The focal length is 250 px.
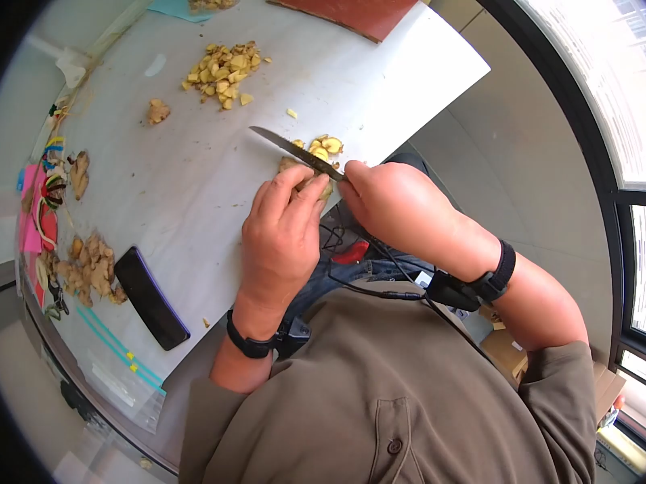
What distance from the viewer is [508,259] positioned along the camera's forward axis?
0.197 metres

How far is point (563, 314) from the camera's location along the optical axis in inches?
6.65

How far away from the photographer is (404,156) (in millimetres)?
568

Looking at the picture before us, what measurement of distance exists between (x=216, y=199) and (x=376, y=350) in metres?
0.264

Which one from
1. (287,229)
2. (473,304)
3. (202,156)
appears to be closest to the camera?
(287,229)

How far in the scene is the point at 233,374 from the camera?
0.300m

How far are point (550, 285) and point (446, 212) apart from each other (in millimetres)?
154

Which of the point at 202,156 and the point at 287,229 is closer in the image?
the point at 287,229

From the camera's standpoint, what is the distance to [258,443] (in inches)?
6.58

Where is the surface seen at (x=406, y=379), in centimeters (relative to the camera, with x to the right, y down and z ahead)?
(7.4, 12.8, 19.5)

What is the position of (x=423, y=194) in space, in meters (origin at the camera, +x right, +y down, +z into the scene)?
(0.095, -0.046, 0.221)

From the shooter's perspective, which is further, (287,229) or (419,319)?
(419,319)

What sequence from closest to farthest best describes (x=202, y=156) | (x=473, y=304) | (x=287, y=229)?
(x=287, y=229), (x=473, y=304), (x=202, y=156)

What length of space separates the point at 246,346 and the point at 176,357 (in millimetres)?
166

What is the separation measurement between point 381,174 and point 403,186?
0.025 m

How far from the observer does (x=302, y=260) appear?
24.3 cm

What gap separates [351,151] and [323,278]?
0.308m

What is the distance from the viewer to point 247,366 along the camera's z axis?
0.978ft

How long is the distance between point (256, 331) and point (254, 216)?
5.46 inches

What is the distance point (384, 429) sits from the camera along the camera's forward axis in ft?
0.478

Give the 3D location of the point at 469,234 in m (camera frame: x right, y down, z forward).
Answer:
(0.139, -0.007, 0.207)

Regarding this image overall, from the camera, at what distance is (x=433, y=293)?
25.8 cm
